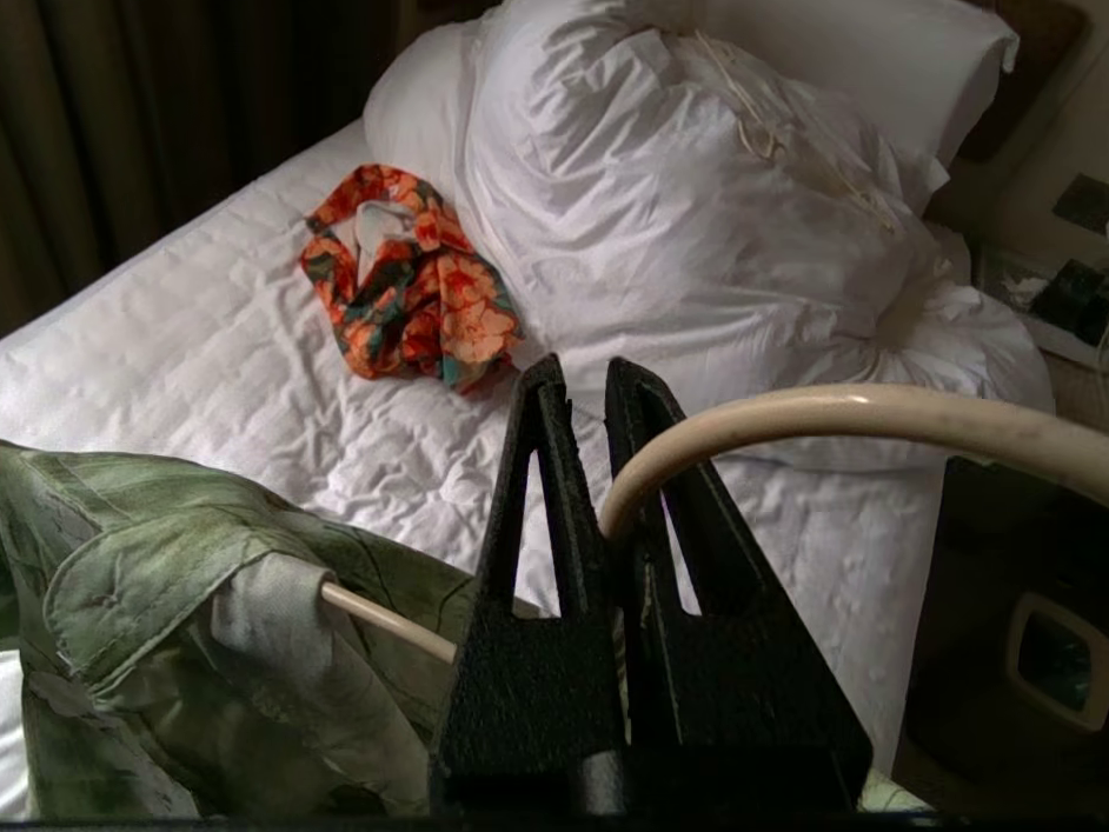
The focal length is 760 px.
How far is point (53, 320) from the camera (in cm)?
99.2
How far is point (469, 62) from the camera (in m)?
1.190
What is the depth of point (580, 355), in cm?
100.6
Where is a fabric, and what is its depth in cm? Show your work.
Location: (412, 294)
Opposite edges: (337, 338), (468, 241)
Apparent size = sqrt((468 - 337)^2 + (338 - 241)^2) = 163 px
True size: about 22.8 cm
Depth = focal length * true size / apparent size = 760 * 22.8 / 163 = 106.3 cm
